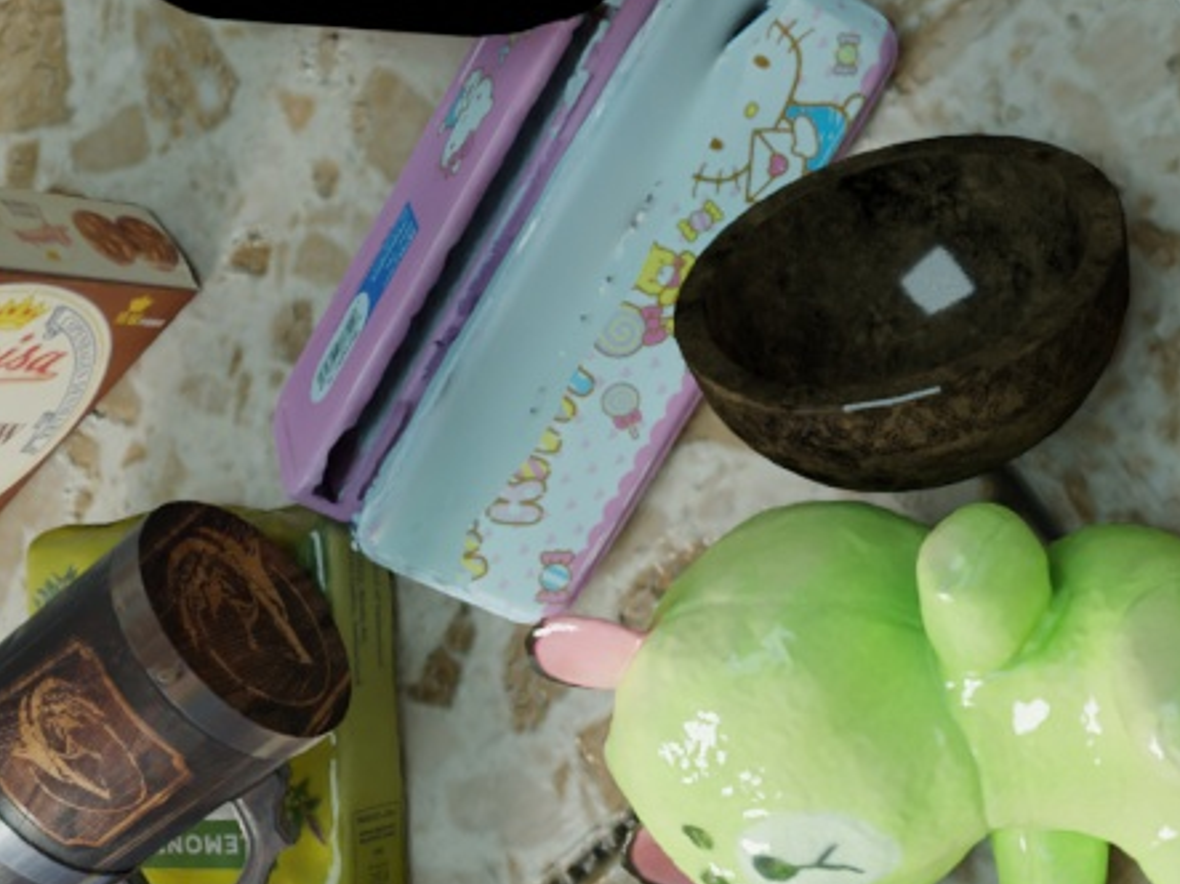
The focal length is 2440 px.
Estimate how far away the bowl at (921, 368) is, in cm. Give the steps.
Edge pixels: (673, 311), (1128, 311)
True size ≈ 12.1 cm
Size in the image = 1128 - 673 = 455 px
Depth = focal length · true size / size in the image = 2440 · 12.1 / 455 = 64.9 cm
